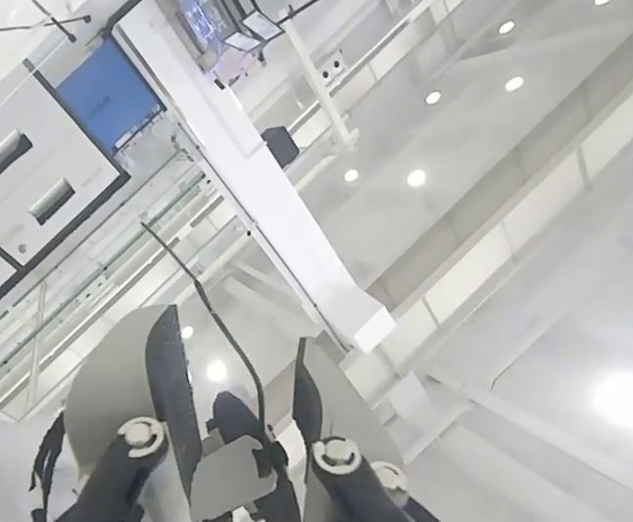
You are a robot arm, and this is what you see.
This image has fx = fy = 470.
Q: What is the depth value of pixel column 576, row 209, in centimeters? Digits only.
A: 619.2
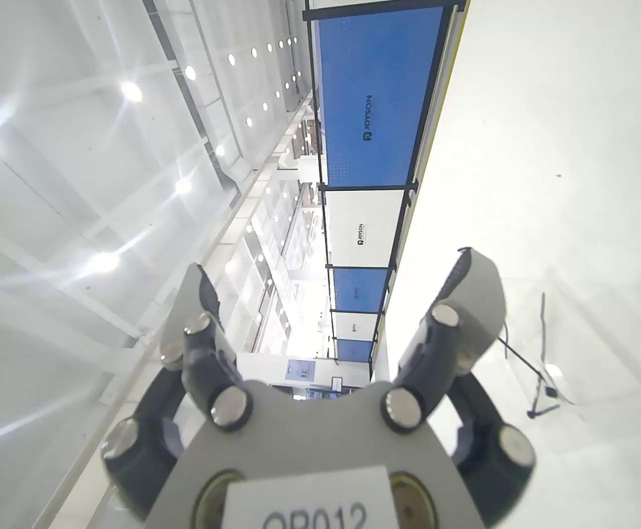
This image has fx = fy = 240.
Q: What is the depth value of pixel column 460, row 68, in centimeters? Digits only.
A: 29.9
